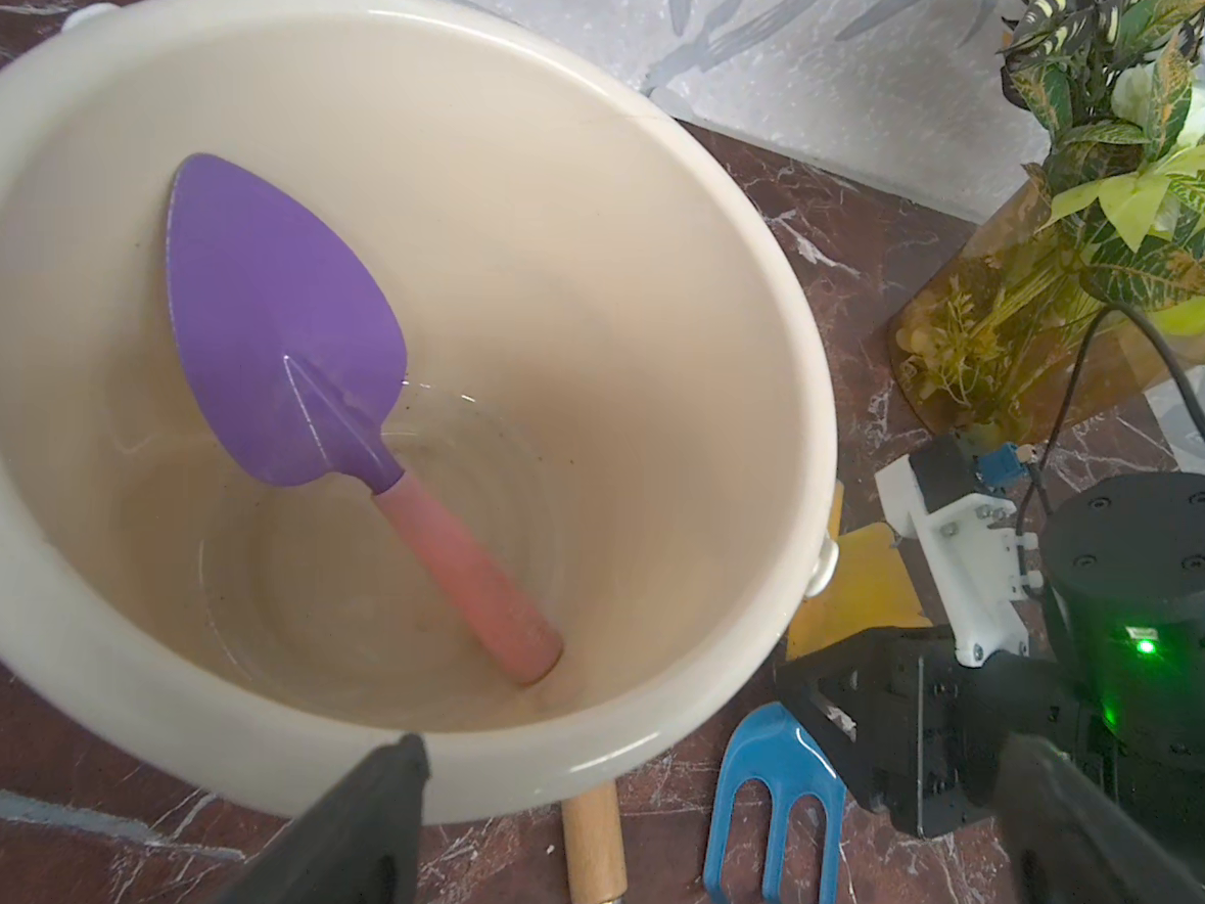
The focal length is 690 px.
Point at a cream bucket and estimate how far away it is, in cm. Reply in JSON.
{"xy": [368, 7], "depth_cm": 20.4}
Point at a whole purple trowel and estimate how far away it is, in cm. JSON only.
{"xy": [289, 329], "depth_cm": 22.3}
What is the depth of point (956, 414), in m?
0.527
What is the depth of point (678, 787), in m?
0.321
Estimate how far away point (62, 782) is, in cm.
22.6
